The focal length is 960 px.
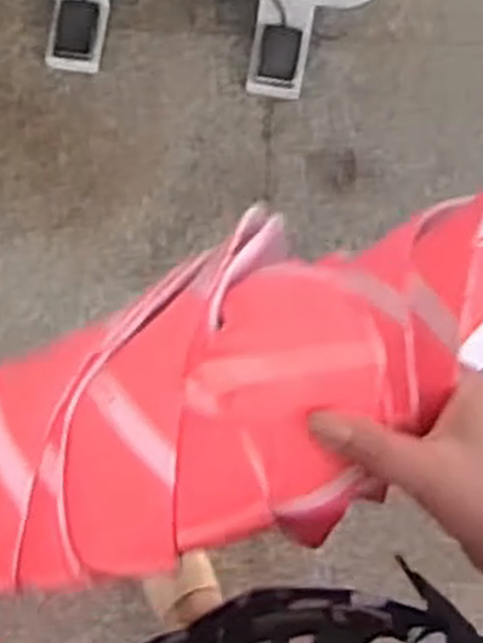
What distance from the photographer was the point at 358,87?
65.67 inches

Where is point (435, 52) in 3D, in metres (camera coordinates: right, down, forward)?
(0.340, -0.472, 1.700)

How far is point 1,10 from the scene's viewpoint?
1679 millimetres

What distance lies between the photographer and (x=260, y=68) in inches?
65.59

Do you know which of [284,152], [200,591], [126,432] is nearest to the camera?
[126,432]

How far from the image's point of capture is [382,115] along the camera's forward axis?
165.6 centimetres

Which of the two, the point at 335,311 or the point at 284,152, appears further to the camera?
the point at 284,152

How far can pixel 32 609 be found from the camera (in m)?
1.425

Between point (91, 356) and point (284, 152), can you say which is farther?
point (284, 152)

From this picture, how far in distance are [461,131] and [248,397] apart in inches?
53.27

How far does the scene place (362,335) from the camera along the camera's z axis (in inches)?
17.44

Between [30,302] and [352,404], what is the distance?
1.181m

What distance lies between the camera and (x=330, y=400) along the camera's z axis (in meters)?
0.429

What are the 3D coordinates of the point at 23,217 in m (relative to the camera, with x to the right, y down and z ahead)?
(-0.364, -0.173, 1.589)

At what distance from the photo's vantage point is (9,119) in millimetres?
1617

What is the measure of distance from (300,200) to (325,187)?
0.049 metres

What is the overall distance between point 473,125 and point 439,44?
0.531ft

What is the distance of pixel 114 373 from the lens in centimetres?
43.3

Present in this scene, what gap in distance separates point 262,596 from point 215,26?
132.7 centimetres

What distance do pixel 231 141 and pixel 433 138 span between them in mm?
346

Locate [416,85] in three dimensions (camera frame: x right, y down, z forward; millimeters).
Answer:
(303, -408, 1672)

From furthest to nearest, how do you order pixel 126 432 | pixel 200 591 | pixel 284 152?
pixel 284 152
pixel 200 591
pixel 126 432
